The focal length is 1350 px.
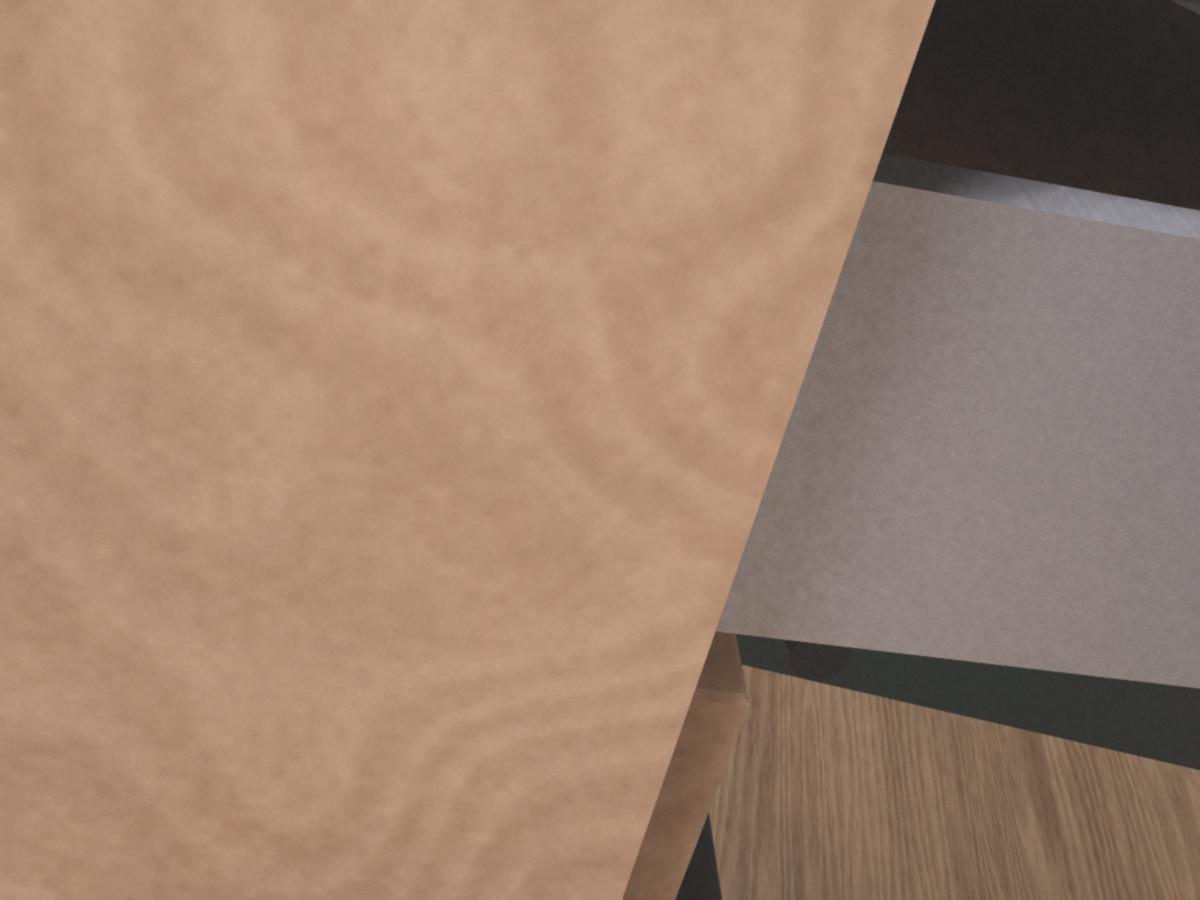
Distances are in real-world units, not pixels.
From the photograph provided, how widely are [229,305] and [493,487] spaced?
3.2cm

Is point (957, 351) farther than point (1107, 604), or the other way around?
point (1107, 604)

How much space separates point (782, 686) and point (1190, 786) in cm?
17.0

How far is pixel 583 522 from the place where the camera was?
5.53 inches

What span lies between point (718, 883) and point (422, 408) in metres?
0.194

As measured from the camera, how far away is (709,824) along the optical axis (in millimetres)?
306

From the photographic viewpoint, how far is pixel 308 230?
0.119 metres

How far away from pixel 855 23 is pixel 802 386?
0.046 metres

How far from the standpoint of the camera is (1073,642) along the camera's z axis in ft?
0.565

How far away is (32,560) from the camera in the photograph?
0.457 ft

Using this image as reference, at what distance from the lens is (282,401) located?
0.130 meters

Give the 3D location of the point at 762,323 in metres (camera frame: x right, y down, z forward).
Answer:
(0.015, -0.012, 0.128)

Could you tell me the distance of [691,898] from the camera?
28.7 centimetres

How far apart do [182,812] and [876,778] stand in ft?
1.287

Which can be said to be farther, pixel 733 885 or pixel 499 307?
pixel 733 885

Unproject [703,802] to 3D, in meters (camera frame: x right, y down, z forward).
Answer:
(0.014, 0.048, 0.183)

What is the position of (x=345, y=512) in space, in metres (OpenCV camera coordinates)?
(-0.026, 0.006, 0.138)

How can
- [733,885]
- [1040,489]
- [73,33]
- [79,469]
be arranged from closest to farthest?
1. [73,33]
2. [79,469]
3. [1040,489]
4. [733,885]

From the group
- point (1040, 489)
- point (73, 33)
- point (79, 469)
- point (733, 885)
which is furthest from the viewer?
point (733, 885)

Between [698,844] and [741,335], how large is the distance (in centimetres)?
19.6

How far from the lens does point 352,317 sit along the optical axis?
12.5 centimetres

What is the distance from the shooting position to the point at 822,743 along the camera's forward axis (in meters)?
0.523
